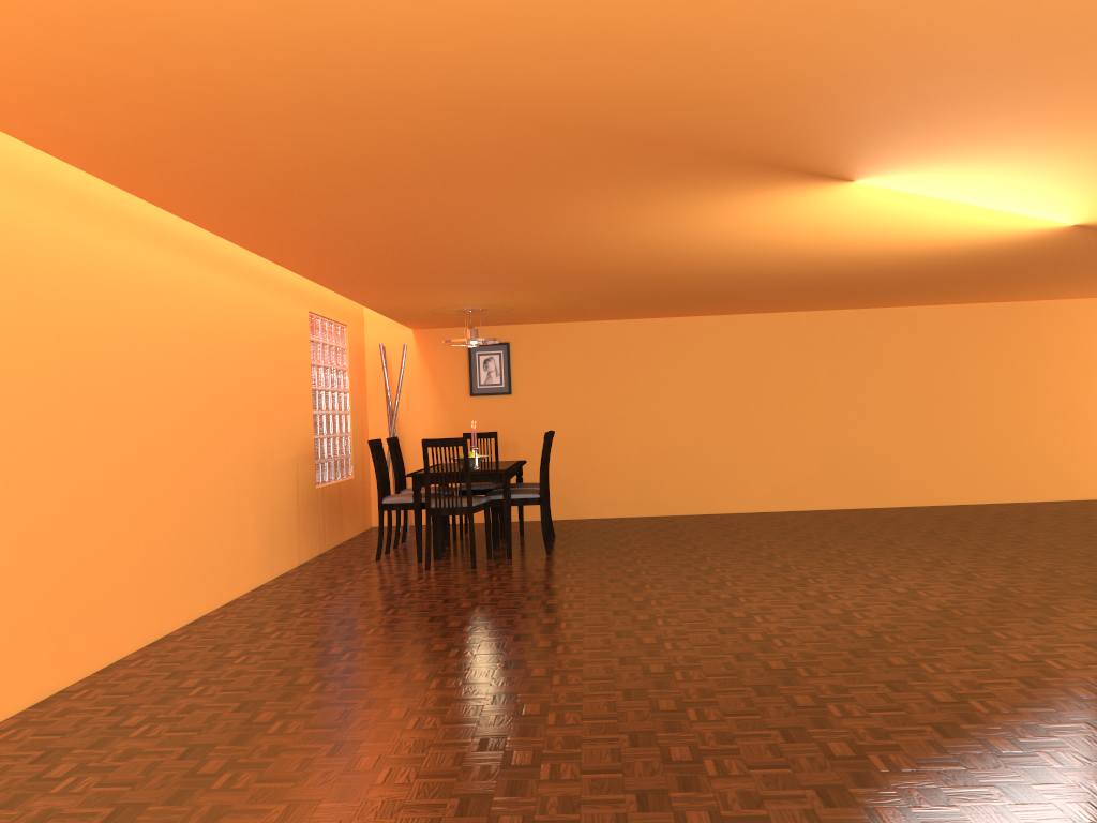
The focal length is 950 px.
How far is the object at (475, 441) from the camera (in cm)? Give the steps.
Edges: (474, 420), (477, 468)
Real size: about 32.1 cm
Size in pixels = sqrt((477 - 474)^2 + (468 - 420)^2) = 48 px
Depth = focal length * real size / size in pixels = 950 * 32.1 / 48 = 635.3 cm
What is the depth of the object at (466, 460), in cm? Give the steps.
Edges: (445, 461), (497, 463)
Real size: about 36.3 cm
Size in pixels = sqrt((497 - 445)^2 + (463 - 461)^2) = 52 px
Depth = focal length * real size / size in pixels = 950 * 36.3 / 52 = 663.2 cm
